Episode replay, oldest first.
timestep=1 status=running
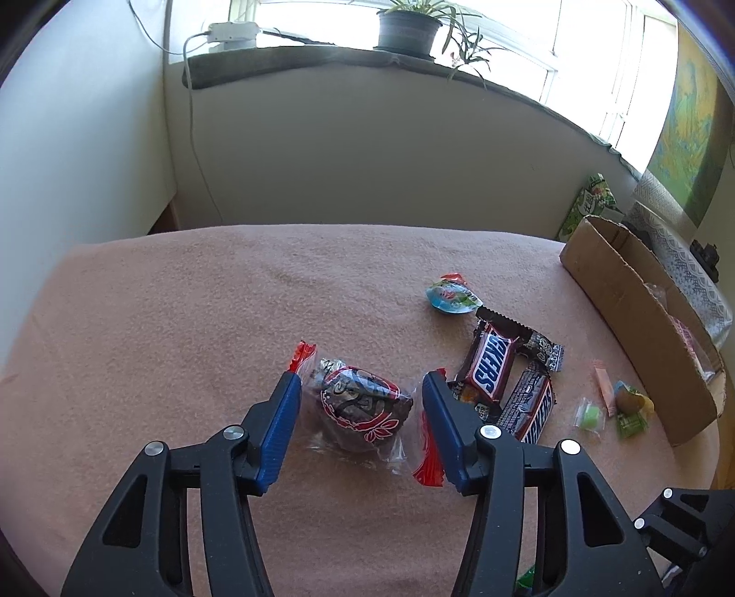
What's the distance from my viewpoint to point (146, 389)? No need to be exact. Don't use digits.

Twelve centimetres.

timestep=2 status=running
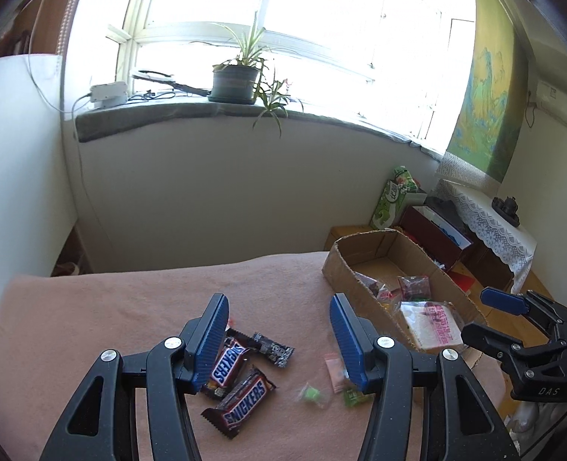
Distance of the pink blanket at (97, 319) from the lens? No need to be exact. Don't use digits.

Twenty centimetres.

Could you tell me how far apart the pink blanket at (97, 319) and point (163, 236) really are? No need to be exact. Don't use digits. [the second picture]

Fifty-one centimetres.

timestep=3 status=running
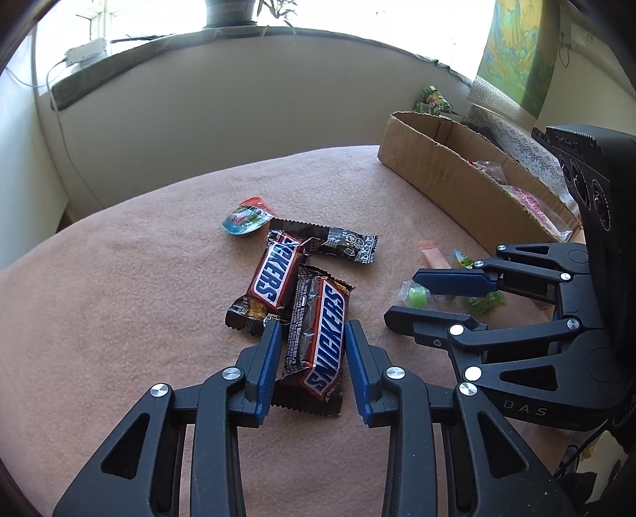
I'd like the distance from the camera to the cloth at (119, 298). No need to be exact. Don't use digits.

Thirteen centimetres.

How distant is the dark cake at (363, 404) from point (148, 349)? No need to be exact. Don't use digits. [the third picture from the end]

Fourteen centimetres.

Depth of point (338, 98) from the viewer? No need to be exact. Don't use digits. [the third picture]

Sixty-one centimetres.

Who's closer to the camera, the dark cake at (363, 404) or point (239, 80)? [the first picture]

The dark cake at (363, 404).

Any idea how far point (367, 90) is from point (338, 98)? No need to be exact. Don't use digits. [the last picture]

Eleven centimetres.

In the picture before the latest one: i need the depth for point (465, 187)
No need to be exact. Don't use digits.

One hundred eleven centimetres.

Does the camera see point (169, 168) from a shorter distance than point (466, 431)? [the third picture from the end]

No.

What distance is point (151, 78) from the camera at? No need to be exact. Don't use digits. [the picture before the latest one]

Seventy centimetres.

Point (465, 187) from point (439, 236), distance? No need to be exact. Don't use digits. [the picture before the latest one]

Seventy-three centimetres.

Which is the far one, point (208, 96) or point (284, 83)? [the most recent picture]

Point (284, 83).

